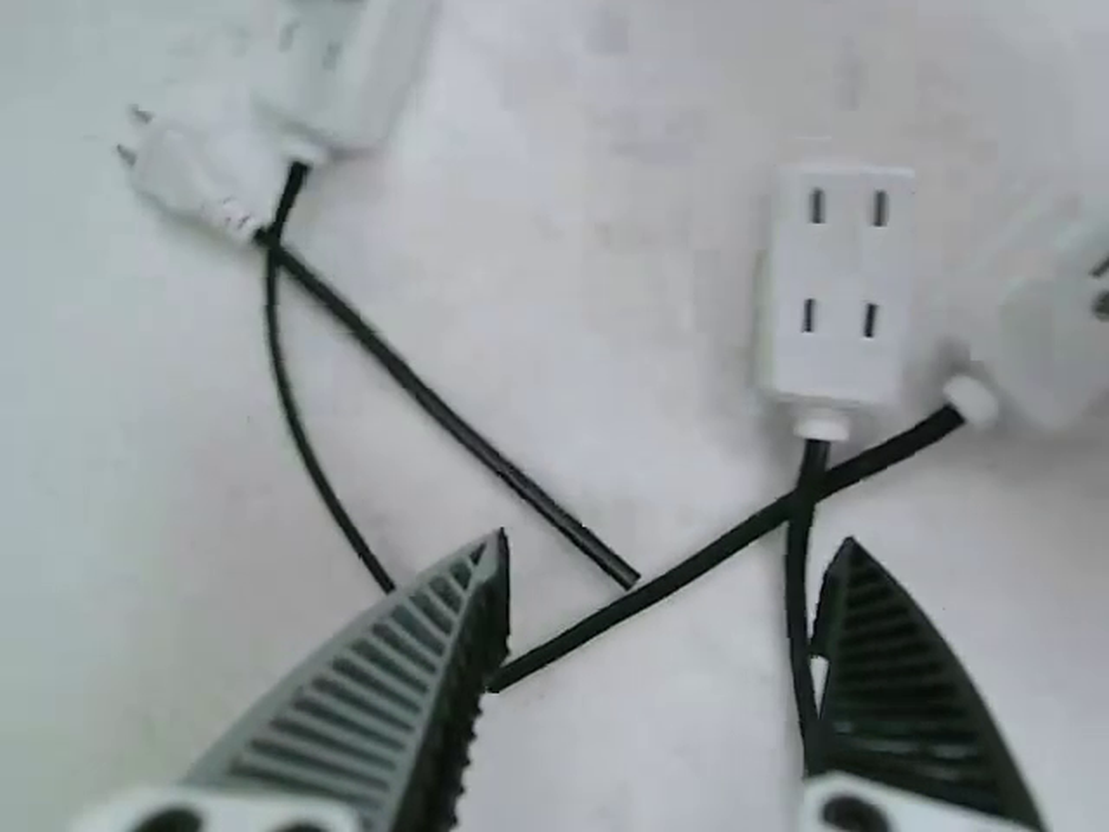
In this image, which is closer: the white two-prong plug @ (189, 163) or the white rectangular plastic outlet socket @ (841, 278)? The white rectangular plastic outlet socket.
